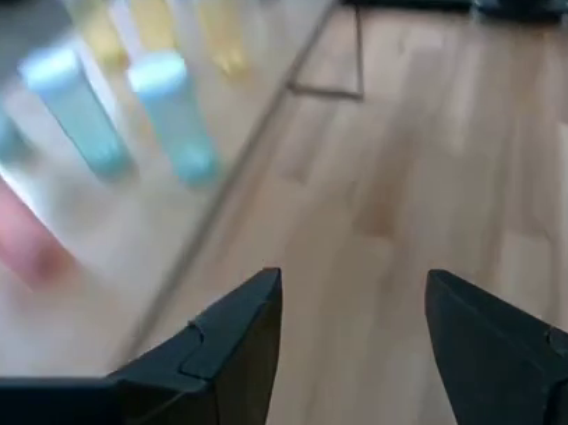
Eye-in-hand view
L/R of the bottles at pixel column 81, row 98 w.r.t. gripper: Left
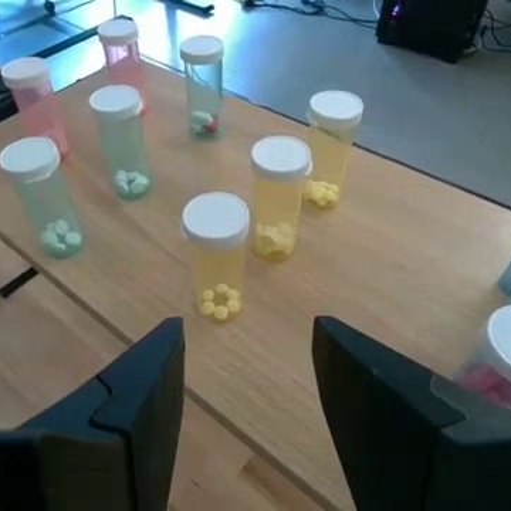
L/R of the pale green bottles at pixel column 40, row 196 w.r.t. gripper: Left
